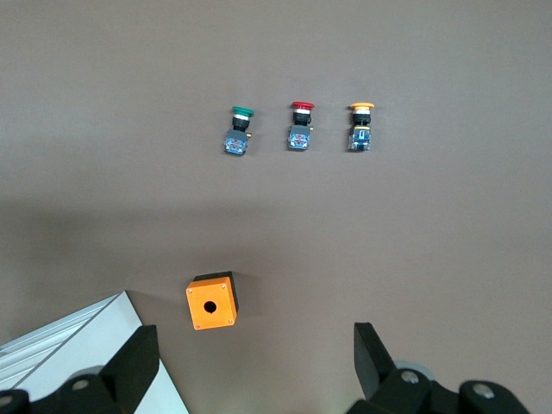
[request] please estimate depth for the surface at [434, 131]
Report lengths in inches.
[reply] 22.7 inches
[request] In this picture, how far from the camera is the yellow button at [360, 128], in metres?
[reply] 0.549 metres
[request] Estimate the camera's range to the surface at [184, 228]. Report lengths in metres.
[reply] 0.616 metres
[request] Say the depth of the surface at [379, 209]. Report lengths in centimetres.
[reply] 60.0 centimetres
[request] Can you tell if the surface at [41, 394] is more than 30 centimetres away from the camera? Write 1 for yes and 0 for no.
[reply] 1
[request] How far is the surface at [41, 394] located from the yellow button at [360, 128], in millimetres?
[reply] 565 millimetres
